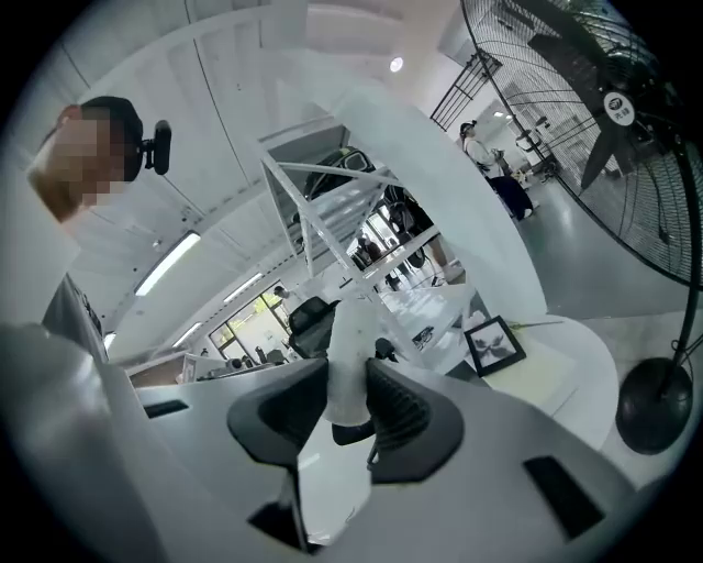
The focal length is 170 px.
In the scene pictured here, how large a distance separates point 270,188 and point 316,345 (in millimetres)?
1102

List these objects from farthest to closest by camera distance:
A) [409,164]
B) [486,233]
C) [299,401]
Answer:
[409,164], [486,233], [299,401]

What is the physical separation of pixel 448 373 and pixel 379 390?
41.3 centimetres

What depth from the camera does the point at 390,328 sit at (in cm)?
61.1

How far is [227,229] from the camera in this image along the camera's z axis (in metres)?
2.201

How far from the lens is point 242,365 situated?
0.779 feet

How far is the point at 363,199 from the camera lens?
101.2 cm

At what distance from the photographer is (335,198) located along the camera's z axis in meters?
0.754

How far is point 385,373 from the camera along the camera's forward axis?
0.084 metres

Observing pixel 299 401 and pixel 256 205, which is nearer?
pixel 299 401

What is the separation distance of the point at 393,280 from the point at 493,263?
3.151 m

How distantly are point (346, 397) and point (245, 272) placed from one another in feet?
13.390

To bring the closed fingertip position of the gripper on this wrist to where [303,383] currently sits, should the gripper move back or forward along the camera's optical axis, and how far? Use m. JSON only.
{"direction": "back", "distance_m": 0.030}

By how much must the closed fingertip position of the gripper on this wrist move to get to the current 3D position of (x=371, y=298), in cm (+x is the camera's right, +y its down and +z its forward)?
(8.1, 2.5, 49.8)

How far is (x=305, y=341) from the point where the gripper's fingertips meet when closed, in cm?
117.0

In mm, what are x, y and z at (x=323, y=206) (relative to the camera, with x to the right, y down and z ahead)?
(-135, -342, 748)

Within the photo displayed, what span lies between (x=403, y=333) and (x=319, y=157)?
3.743 feet

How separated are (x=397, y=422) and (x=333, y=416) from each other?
0.047 m

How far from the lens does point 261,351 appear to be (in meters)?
4.116

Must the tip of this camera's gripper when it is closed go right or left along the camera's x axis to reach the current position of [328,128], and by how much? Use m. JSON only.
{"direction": "left", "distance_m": 0.123}

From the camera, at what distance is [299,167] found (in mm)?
627

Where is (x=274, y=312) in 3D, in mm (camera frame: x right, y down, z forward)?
(-2211, 1007, 4394)

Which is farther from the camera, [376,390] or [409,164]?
[409,164]

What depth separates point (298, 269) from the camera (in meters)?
4.758

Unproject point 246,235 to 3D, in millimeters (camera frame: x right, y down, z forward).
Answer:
(-1956, -775, 2724)

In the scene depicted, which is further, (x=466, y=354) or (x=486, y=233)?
(x=486, y=233)

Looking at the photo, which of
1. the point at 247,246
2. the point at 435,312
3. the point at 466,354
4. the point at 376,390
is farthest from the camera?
the point at 247,246
